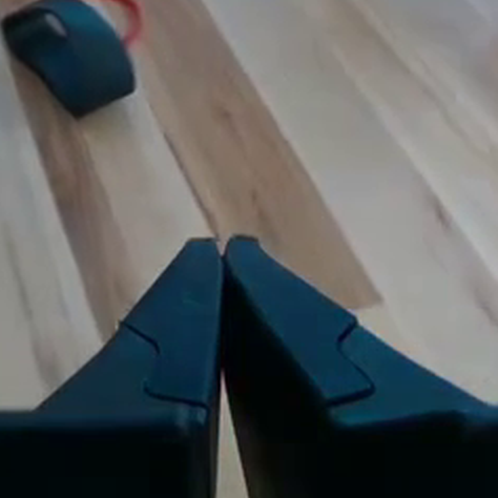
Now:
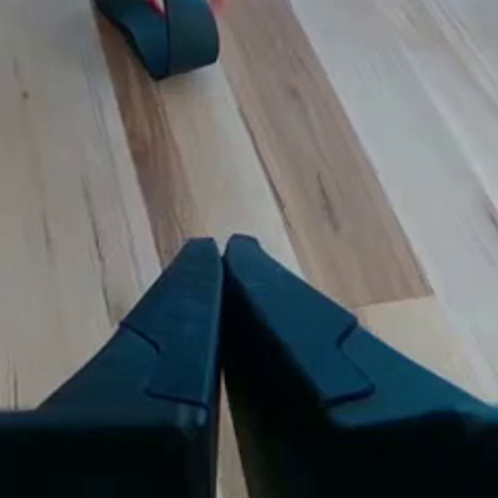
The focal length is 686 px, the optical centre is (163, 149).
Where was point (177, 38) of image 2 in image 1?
[91, 74]
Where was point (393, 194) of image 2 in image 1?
[332, 201]
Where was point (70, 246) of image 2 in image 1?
out of view
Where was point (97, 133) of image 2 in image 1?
[17, 182]
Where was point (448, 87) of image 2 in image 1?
[381, 80]
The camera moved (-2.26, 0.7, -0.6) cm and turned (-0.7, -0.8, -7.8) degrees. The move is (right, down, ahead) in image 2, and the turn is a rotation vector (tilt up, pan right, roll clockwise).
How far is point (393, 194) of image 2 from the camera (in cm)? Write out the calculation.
In image 1: (332, 201)
Lens distortion: small
With the camera's turn undone = (332, 201) rotated by (0.7, 0.8, 7.8) degrees = (334, 216)
Shift in x = 334 − 393 = -59 px
Pixels from centre = 334 − 163 = 171 px
Depth = (focal length × move right − pixels from centre × move ahead) ÷ shift = (686 × (-2.26) − 171 × (-0.6)) ÷ (-59) = (-1550.36 − (-102.6)) ÷ (-59) = -1447.76 ÷ (-59) = 24.5 cm
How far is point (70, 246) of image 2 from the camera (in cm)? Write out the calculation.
In image 1: out of view, so can't triangulate
Depth by eye ≈ 19.5 cm
